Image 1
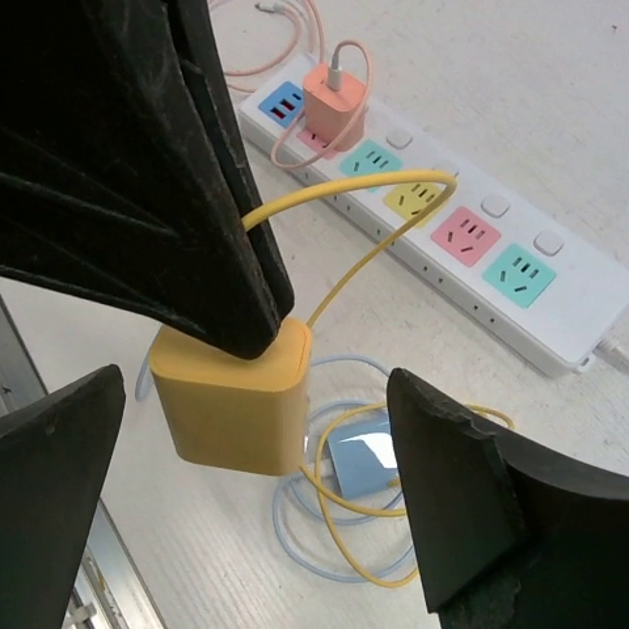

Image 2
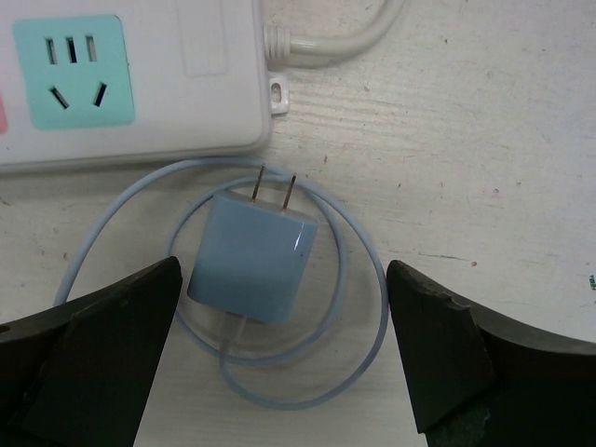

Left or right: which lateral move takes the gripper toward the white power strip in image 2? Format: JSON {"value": "left"}
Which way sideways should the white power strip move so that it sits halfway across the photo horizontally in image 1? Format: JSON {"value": "left"}
